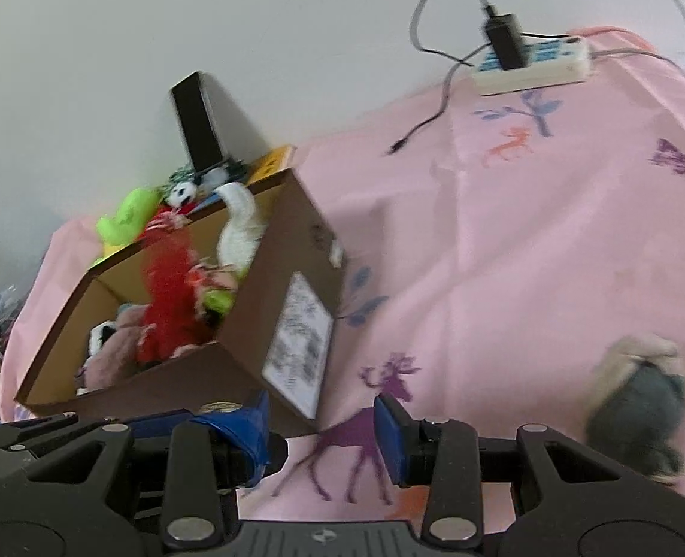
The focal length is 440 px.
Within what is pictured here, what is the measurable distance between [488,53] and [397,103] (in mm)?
165

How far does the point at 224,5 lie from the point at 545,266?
0.588 m

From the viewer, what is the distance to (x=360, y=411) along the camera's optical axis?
0.979 ft

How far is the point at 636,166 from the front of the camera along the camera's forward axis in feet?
1.052

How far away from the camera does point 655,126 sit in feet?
1.109

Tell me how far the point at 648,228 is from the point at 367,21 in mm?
494

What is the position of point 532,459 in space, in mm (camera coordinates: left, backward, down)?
(-37, -75, 34)

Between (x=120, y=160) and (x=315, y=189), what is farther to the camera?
(x=120, y=160)

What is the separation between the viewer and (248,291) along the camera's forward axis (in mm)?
278

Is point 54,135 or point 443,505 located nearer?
point 443,505

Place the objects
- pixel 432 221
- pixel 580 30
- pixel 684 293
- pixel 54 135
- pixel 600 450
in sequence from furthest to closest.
pixel 54 135 → pixel 580 30 → pixel 432 221 → pixel 684 293 → pixel 600 450

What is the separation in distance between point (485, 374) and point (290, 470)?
0.485ft

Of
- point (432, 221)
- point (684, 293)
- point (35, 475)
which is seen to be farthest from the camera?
point (432, 221)

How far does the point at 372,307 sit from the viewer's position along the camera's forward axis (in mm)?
370

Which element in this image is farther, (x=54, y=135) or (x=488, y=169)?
(x=54, y=135)

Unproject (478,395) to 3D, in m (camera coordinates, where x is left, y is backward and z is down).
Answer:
(-0.085, -0.262, 0.072)

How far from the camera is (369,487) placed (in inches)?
9.99

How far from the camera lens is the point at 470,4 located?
541mm

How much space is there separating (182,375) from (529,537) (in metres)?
0.245

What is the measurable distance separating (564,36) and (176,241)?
0.560 meters

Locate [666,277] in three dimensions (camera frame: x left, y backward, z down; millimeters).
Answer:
(-217, -240, -2)

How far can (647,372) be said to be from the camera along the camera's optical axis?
17.0 cm

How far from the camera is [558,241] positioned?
312 millimetres
